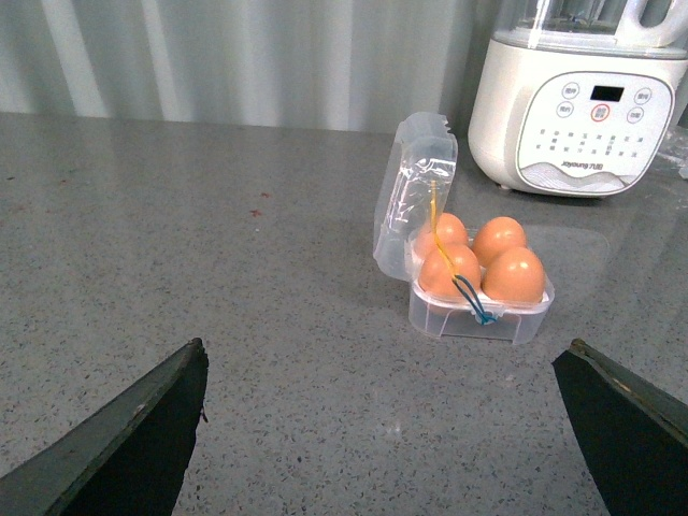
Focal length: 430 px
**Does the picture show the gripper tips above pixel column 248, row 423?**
Yes.

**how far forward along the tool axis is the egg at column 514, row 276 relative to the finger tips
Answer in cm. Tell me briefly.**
About 17.0 cm.

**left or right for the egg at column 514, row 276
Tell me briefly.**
Right, as far as I can tell.

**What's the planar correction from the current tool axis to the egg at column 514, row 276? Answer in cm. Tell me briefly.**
It's 10.8 cm to the right and 8.3 cm down.

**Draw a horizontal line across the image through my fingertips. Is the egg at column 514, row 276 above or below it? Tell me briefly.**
The egg at column 514, row 276 appears above the fingertips in the image.

